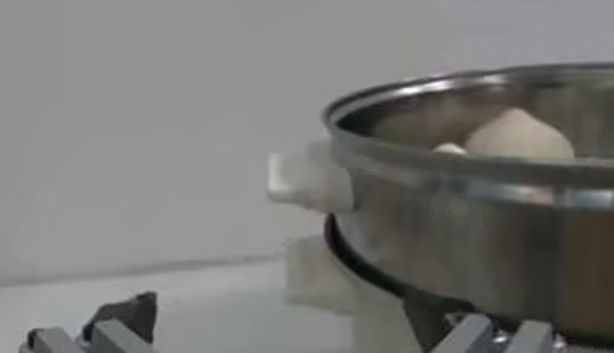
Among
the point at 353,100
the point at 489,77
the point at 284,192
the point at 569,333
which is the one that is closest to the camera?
the point at 569,333

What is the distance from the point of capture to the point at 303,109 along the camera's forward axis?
0.664 metres

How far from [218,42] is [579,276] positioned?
47.3 cm

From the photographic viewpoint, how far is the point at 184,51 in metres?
0.632

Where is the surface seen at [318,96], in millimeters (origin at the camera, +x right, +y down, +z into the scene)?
(11, -85, 662)

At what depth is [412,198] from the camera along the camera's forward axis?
273 millimetres

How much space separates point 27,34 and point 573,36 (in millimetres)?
575

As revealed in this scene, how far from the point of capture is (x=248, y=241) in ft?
2.295

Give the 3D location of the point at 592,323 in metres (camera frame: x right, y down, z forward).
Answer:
(0.107, 0.055, 0.243)

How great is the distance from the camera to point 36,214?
2.177ft

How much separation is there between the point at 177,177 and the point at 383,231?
0.414m

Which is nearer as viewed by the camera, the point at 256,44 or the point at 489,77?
the point at 489,77

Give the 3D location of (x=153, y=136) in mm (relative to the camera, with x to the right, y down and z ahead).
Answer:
(-167, -44, 654)

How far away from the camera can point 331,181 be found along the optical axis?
31.8 cm

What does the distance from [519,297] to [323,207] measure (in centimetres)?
10.7

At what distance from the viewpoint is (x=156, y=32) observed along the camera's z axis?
24.55 inches

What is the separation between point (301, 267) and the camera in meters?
0.359

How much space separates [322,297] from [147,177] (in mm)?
383

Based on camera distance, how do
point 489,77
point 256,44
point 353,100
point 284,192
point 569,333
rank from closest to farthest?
point 569,333 → point 284,192 → point 353,100 → point 489,77 → point 256,44

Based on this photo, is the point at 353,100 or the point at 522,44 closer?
the point at 353,100

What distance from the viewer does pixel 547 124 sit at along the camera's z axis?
461 millimetres

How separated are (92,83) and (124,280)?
21.8 centimetres

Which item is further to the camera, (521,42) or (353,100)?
(521,42)
